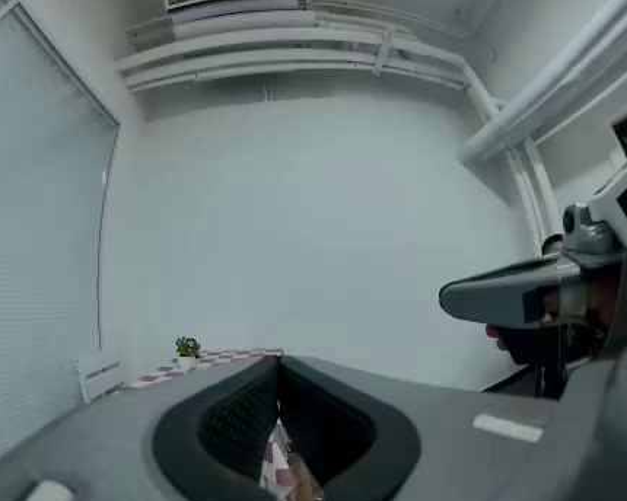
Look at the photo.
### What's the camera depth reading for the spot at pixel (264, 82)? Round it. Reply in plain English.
Depth: 1.6 m.

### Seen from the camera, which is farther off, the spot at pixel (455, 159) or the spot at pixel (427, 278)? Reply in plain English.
Probably the spot at pixel (455, 159).

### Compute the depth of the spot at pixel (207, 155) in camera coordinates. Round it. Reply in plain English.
It's roughly 1.4 m from the lens.

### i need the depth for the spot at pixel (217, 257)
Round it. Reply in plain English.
I'd estimate 1.3 m.

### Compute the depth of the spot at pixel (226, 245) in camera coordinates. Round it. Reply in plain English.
I'd estimate 1.3 m.

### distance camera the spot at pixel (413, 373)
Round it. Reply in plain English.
1.3 m, roughly.

